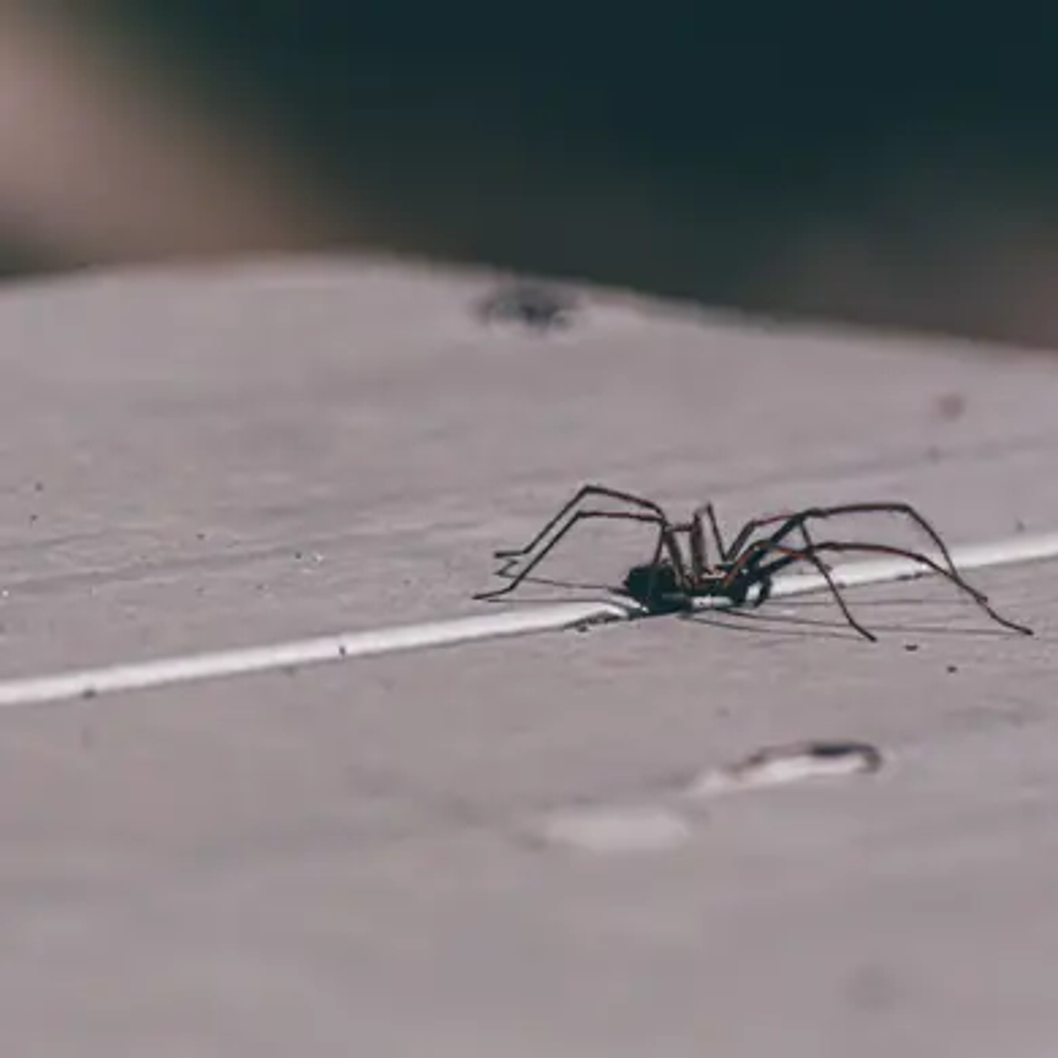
Input: what is distance of the spider @ (725, 562) to the camera
Output: 38.4 centimeters
Input: Could you tell me how long the spider @ (725, 562) is in the real world?
Output: 4.5 centimeters
